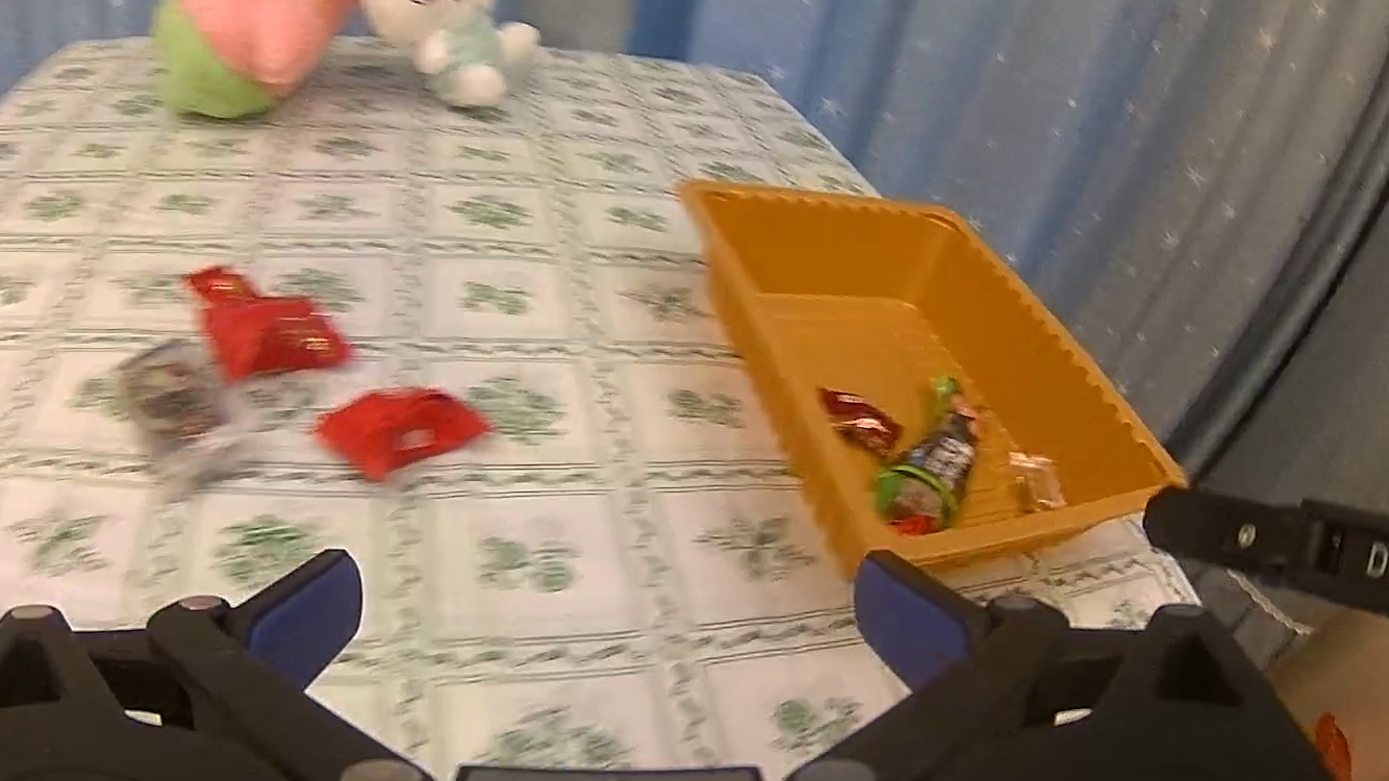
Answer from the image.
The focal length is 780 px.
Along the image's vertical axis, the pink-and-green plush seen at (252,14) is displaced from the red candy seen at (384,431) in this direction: up.
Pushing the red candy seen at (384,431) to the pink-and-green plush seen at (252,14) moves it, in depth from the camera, farther
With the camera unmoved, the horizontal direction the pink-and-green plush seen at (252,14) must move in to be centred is right.
